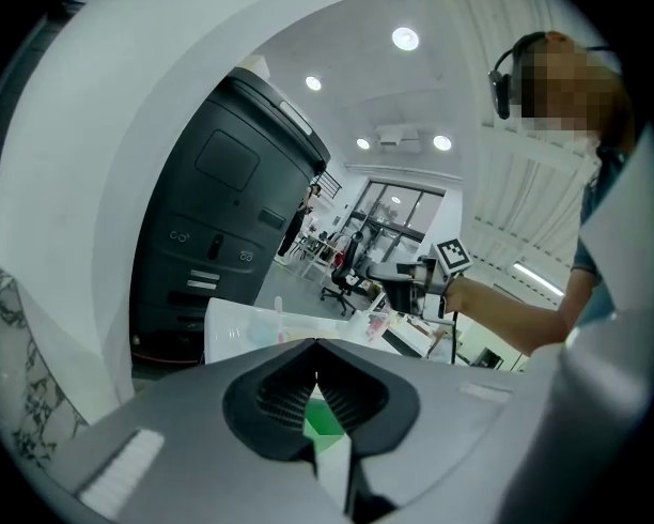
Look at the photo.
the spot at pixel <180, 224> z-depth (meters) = 0.34
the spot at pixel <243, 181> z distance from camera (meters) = 0.41
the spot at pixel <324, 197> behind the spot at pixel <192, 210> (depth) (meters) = 6.32
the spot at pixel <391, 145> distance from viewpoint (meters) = 4.50
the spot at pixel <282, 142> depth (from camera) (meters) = 0.44
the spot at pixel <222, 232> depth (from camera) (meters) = 0.44
